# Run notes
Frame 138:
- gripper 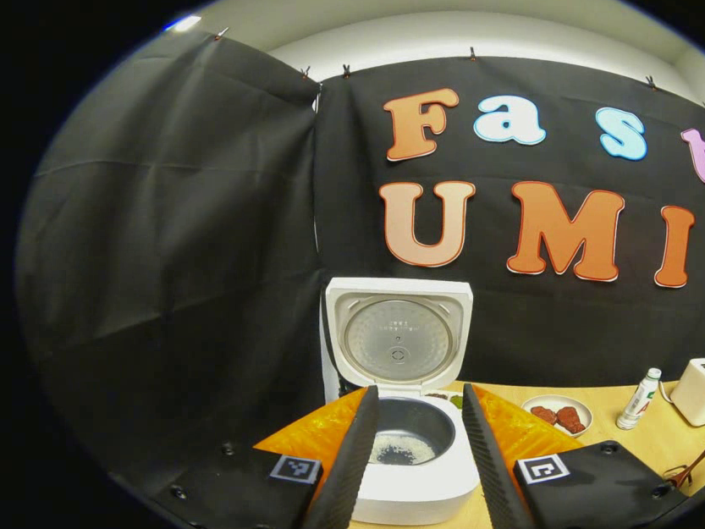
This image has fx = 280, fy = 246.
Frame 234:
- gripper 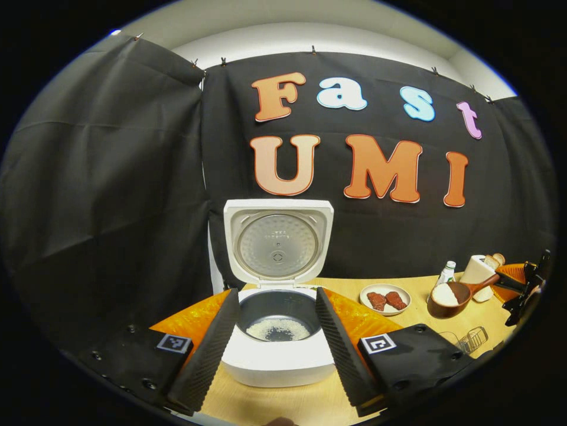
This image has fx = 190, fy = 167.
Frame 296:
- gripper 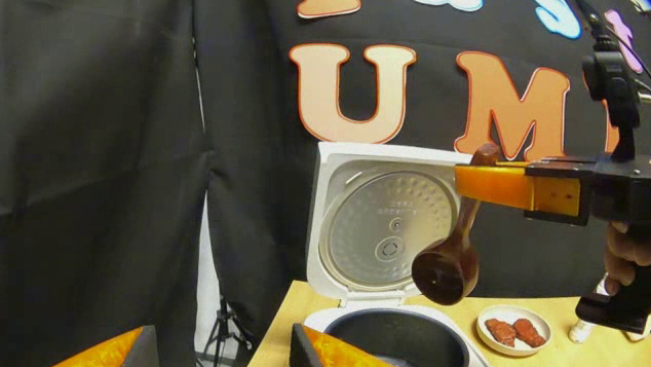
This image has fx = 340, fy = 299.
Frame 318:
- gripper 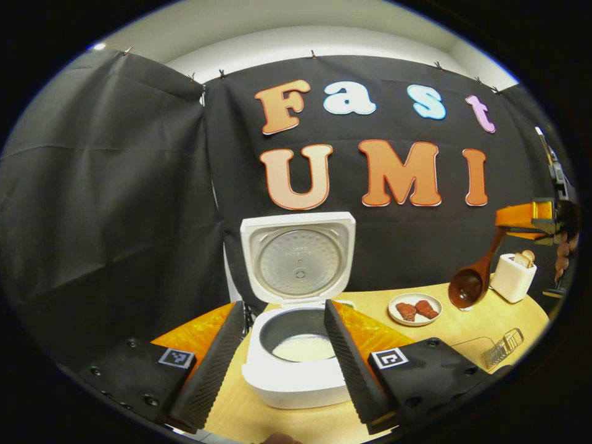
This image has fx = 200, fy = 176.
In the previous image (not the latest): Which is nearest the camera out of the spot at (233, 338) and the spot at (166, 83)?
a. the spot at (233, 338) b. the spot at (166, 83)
b. the spot at (166, 83)
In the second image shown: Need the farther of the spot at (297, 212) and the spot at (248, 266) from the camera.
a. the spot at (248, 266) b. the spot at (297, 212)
a. the spot at (248, 266)
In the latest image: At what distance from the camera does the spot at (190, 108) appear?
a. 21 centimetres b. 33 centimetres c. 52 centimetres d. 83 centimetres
d. 83 centimetres
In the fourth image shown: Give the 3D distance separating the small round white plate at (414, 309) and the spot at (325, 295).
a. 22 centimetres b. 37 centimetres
b. 37 centimetres
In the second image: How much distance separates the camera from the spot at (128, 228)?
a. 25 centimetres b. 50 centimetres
b. 50 centimetres
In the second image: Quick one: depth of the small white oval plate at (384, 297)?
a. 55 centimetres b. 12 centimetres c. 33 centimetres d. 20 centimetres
a. 55 centimetres
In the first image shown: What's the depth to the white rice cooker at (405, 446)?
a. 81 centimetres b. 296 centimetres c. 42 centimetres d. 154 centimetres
c. 42 centimetres
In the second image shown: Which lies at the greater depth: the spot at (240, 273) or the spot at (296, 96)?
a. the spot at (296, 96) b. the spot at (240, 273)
a. the spot at (296, 96)
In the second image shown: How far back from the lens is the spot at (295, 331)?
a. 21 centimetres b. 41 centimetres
b. 41 centimetres
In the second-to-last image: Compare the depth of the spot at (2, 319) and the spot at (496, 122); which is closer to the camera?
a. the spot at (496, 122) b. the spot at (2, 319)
b. the spot at (2, 319)
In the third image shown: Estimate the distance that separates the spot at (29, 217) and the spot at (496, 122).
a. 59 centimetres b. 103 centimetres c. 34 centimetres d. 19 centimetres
b. 103 centimetres
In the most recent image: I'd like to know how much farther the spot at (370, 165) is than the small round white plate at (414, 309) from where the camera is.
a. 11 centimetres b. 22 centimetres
b. 22 centimetres
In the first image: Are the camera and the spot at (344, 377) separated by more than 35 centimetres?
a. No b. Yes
b. Yes
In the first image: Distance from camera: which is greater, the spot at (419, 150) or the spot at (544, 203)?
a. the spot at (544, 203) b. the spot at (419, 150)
b. the spot at (419, 150)
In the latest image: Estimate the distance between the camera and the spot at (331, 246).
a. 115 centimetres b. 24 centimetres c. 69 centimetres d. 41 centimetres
d. 41 centimetres
